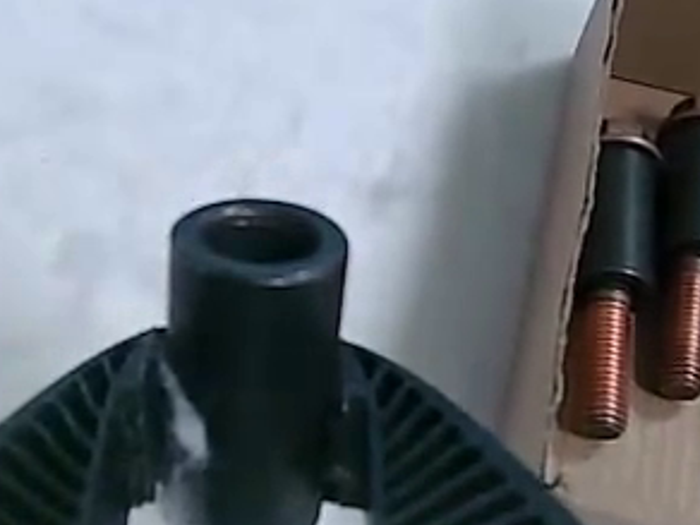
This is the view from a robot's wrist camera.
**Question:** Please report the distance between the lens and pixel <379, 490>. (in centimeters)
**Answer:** 10.7 centimeters

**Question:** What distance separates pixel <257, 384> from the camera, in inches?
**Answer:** 4.8 inches

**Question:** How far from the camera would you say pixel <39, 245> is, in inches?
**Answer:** 9.1 inches

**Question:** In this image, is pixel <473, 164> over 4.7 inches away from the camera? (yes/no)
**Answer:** yes

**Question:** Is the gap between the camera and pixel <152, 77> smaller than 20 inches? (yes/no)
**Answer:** yes

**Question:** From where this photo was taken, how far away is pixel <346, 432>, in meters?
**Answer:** 0.125 meters

